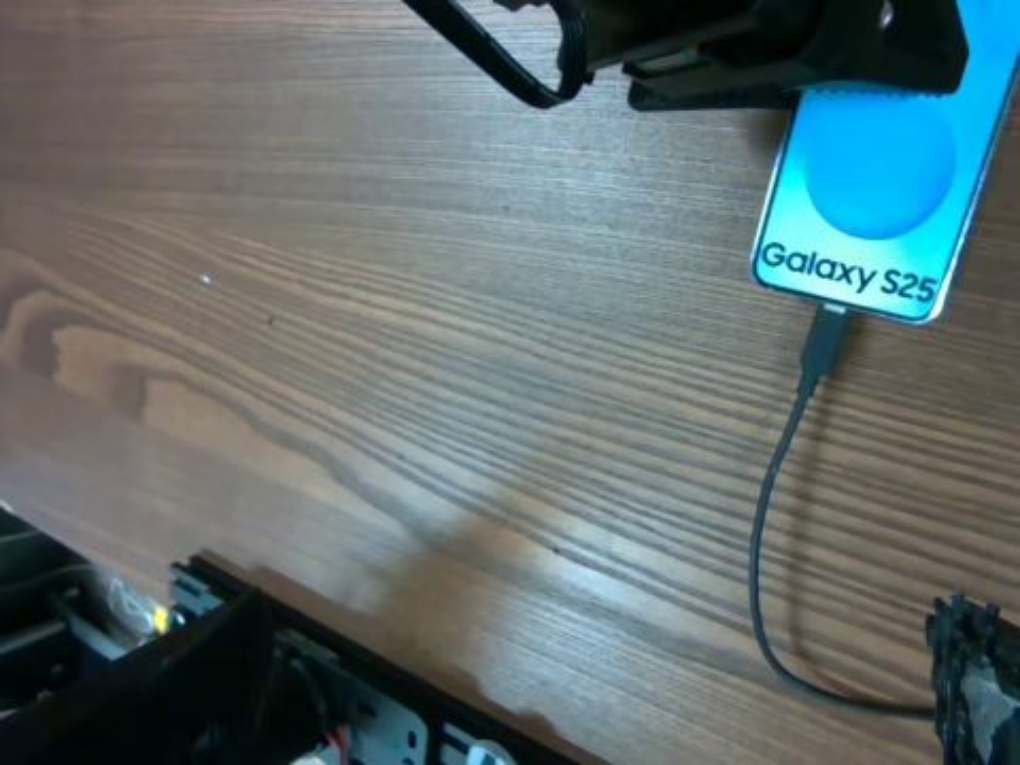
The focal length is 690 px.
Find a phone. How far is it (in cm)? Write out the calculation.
Location: (882, 160)
Opposite edges: (797, 108), (985, 170)
Span in pixels = √((985 - 797)² + (170 - 108)²) = 198 px
True span ≈ 6.7 cm
Distance = focal length · true span / span in pixels = 690 · 6.7 / 198 = 23.3 cm
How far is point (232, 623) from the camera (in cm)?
8.5
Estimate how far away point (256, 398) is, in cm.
44.9
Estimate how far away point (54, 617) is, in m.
2.332
